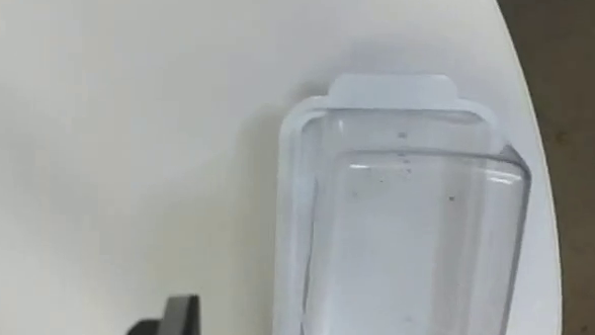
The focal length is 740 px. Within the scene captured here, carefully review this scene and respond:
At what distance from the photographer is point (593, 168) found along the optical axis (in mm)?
1138

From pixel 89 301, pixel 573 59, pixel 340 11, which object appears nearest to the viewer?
pixel 340 11

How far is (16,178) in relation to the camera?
375 mm

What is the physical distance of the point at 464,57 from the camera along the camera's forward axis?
1.183ft

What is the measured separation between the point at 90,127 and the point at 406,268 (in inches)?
6.83

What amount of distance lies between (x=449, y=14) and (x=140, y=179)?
0.17 m

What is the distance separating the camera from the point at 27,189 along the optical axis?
37.6 cm

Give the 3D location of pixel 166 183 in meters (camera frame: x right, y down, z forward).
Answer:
(-0.067, 0.008, 0.376)

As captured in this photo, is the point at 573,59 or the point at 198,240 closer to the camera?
the point at 198,240

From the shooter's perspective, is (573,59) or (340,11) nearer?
(340,11)

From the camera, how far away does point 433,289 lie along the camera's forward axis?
1.247 ft

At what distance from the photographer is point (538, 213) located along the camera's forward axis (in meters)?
0.36

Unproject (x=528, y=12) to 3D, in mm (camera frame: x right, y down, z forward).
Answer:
(323, -215, 1086)

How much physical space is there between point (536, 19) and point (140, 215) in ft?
2.80

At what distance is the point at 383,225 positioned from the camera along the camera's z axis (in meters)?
0.37

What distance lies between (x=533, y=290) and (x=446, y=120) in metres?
0.10

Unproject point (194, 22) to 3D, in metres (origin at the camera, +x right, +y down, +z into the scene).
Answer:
(-0.049, -0.068, 0.358)

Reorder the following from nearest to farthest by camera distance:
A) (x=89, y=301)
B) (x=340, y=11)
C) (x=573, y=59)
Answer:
(x=340, y=11)
(x=89, y=301)
(x=573, y=59)

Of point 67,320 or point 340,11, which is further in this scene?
point 67,320

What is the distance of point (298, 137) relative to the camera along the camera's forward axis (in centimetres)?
35.9

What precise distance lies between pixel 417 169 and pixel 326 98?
0.181 feet

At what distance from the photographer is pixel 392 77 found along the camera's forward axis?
0.35 m

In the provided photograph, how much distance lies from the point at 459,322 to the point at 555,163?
2.676ft
